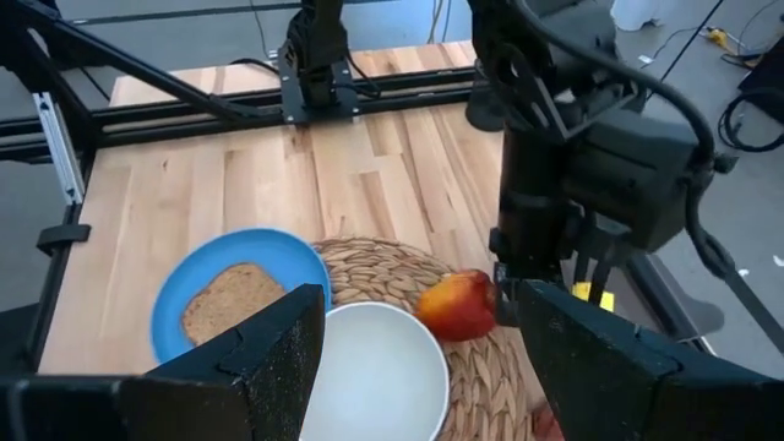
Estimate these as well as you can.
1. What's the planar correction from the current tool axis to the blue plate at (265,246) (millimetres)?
left 166 mm, down 149 mm
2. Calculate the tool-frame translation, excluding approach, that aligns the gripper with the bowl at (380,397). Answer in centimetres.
left 2 cm, down 24 cm
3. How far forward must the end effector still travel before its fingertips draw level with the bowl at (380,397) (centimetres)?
21 cm
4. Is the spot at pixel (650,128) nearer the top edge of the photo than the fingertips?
yes
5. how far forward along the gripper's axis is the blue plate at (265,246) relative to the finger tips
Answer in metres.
0.36 m
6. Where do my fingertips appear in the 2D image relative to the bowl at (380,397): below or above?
above
